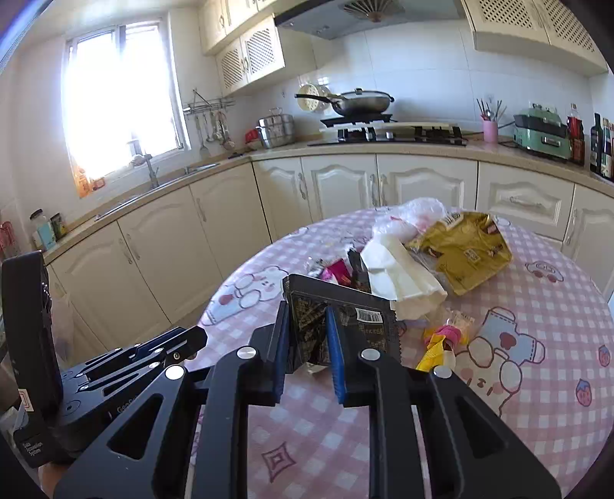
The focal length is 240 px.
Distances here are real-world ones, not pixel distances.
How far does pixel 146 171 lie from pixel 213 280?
93.7 cm

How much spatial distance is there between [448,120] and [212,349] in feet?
4.778

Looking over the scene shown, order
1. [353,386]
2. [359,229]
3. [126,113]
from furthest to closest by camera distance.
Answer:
1. [126,113]
2. [359,229]
3. [353,386]

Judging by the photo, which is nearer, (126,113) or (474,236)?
(474,236)

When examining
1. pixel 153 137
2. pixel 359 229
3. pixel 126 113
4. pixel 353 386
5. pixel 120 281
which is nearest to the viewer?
pixel 353 386

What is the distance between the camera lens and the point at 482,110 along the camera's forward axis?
82.5 centimetres

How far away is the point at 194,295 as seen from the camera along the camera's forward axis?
1.276 metres

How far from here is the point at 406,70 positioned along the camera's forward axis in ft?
3.273

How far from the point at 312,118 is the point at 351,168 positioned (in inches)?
34.99

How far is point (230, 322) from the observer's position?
26.0 centimetres

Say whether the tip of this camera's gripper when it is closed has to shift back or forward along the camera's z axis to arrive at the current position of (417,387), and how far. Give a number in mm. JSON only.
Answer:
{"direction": "back", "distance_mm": 66}

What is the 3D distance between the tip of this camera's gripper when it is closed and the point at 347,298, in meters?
0.030

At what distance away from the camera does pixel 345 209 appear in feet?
3.663

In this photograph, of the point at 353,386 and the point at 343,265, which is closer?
the point at 353,386

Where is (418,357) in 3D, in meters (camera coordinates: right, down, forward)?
(0.099, 0.095, 0.177)

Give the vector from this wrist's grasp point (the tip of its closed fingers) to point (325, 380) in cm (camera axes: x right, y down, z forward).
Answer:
(1.5, 7.4, 5.0)

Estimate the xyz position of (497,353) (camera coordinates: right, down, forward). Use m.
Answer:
(0.177, 0.096, 0.149)

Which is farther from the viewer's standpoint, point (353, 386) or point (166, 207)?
point (166, 207)

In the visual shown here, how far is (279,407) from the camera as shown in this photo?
0.531 ft

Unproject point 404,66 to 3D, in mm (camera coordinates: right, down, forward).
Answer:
(576, -1080, 990)

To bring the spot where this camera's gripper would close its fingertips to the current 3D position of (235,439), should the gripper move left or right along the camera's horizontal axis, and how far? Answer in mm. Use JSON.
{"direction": "left", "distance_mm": 18}

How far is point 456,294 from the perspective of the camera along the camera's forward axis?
20.5 centimetres

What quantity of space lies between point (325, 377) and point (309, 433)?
54mm

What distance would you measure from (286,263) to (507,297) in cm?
31.1

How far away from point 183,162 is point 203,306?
1089 mm

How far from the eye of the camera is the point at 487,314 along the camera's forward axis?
0.626 feet

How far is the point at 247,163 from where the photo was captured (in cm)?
137.3
